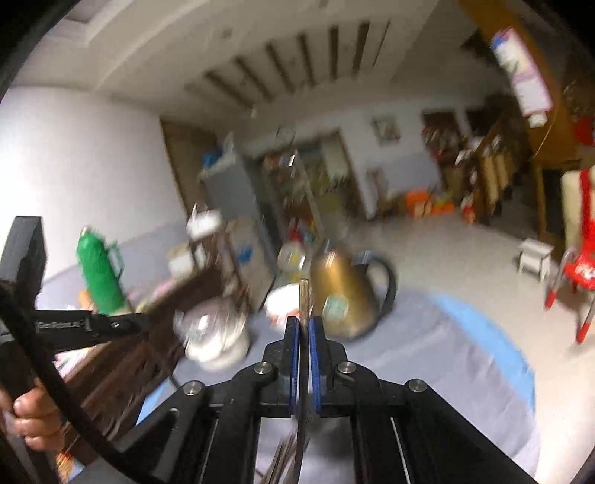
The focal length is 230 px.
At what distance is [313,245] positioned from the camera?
4140 millimetres

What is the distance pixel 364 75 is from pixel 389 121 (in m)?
1.14

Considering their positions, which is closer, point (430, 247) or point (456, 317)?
point (456, 317)

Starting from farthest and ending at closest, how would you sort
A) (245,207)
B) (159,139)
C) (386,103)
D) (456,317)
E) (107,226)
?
(386,103) > (245,207) > (159,139) > (107,226) > (456,317)

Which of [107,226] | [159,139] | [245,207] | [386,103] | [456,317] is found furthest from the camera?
[386,103]

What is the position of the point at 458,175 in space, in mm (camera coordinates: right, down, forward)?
(3072, -1714, 3462)

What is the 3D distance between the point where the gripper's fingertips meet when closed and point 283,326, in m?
0.45

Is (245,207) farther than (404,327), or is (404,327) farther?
(245,207)

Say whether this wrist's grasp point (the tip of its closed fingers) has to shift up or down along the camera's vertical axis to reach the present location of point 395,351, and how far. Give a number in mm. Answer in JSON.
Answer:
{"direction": "down", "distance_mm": 146}

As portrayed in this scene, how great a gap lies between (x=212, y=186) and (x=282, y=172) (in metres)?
2.01

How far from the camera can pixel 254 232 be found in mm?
2672

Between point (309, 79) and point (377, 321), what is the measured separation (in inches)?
149.17

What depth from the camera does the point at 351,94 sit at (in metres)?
3.63

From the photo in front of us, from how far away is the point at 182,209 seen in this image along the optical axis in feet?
7.73

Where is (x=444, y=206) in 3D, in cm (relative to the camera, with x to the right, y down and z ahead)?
(260.3, -103.3, 349.3)

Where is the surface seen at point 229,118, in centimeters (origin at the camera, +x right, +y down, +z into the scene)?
(-129.0, -258.3, 335.1)

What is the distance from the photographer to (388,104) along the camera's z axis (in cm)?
358.6

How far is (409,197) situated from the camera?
3676mm

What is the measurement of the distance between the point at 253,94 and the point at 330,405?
12.889 feet

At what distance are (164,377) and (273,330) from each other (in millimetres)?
385

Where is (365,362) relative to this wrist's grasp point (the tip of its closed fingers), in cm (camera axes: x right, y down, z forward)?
(12.9, 16.5, 29.3)

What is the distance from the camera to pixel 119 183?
144.9 centimetres

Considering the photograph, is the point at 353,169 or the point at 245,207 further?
the point at 353,169

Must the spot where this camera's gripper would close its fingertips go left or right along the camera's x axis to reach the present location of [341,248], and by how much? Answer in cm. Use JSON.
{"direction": "right", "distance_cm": 8.4}

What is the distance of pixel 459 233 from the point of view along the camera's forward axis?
236.5 cm

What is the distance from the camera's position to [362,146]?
4.00 metres

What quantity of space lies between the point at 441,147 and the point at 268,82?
11.905 feet
